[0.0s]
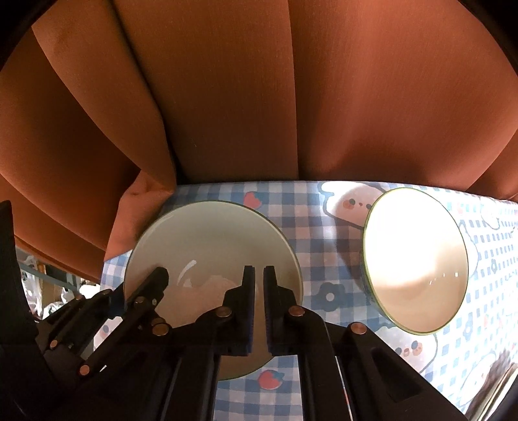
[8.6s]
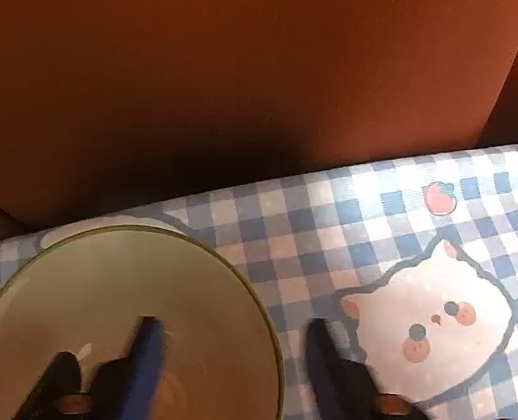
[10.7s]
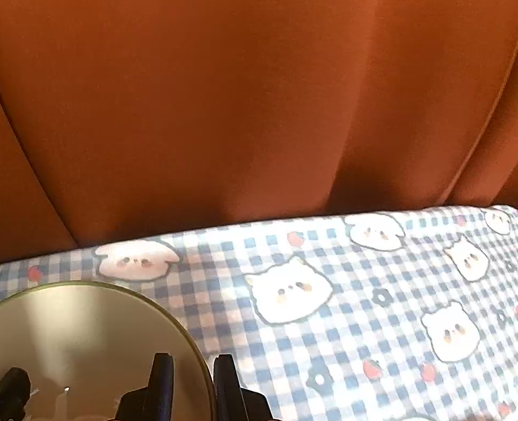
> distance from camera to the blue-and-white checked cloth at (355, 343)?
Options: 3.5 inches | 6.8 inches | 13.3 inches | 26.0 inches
13.3 inches
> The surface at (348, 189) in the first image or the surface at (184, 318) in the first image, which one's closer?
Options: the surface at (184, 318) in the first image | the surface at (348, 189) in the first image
the surface at (184, 318) in the first image
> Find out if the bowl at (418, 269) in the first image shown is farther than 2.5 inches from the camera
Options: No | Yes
Yes
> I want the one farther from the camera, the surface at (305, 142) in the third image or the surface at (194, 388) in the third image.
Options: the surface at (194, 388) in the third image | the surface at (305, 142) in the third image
the surface at (305, 142) in the third image
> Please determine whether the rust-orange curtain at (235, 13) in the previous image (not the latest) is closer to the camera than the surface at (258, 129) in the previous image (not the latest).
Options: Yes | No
Yes
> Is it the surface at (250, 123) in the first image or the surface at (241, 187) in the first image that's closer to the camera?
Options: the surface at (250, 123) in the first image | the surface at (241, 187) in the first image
the surface at (250, 123) in the first image
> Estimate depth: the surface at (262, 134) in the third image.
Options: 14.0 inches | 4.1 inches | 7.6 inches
14.0 inches
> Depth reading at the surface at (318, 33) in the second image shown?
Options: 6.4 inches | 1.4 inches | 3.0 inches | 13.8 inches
6.4 inches
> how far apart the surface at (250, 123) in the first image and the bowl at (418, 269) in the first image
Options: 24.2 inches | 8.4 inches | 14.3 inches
8.4 inches
